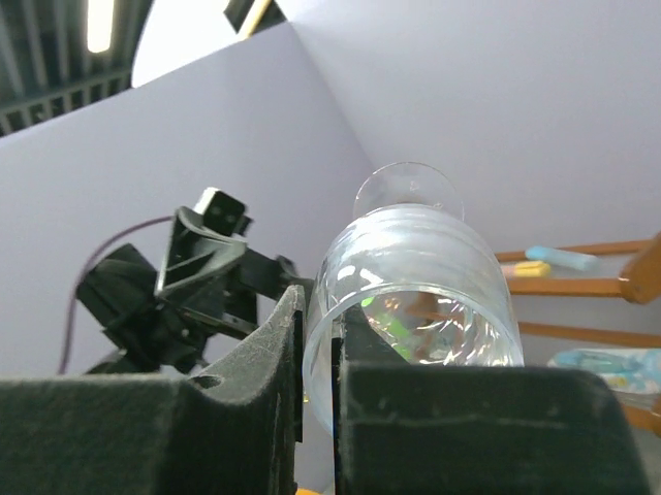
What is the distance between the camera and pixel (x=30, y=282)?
roughly 770 mm
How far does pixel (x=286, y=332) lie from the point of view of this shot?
roughly 103 mm
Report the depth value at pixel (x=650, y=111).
roughly 502 mm
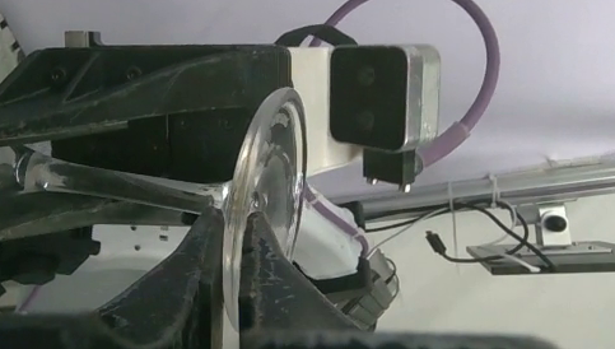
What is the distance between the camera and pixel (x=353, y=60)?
roughly 231 mm
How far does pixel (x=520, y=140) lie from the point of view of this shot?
roughly 747 mm
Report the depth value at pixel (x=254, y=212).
roughly 133 mm
